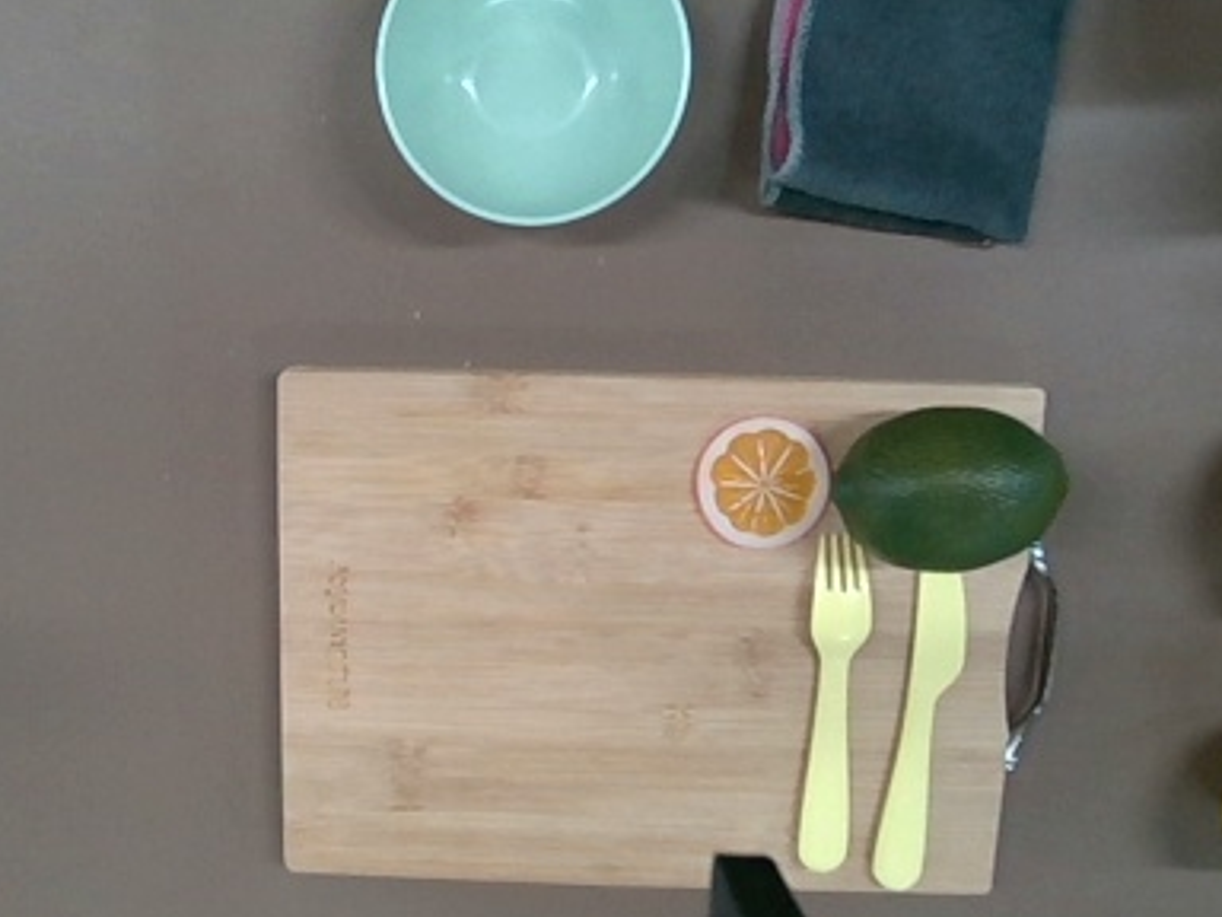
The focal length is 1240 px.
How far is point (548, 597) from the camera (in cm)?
55.4
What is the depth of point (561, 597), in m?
0.55
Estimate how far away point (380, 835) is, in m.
0.58
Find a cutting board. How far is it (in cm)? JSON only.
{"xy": [657, 622], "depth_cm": 55.4}
